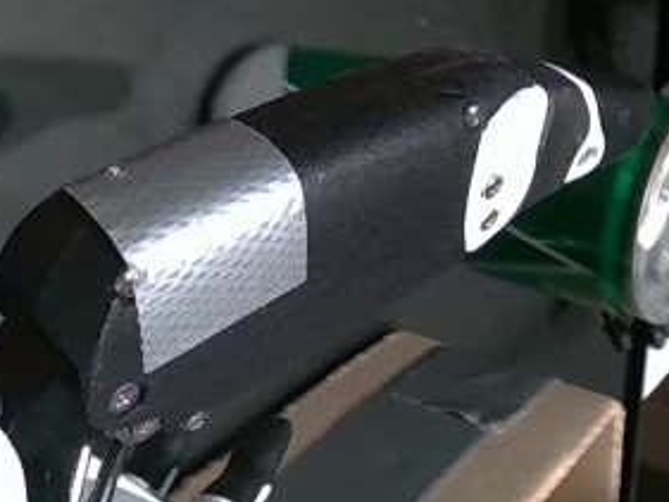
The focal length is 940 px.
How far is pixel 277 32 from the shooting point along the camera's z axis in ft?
0.938

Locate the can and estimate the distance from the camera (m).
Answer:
[608, 210], 0.204 m

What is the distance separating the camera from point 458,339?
1.399 ft

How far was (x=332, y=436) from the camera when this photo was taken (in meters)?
0.315

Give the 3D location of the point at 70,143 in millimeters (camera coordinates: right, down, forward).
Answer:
(-67, -27, 233)

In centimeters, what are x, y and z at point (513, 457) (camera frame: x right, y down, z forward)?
(5.5, 6.4, 29.9)

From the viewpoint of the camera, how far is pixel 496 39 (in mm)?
395

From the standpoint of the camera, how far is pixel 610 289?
0.214m

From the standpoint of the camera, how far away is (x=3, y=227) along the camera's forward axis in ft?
0.734

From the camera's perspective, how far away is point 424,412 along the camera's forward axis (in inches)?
12.83

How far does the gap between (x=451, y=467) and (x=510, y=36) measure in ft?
0.642

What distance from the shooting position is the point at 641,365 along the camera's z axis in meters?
0.635
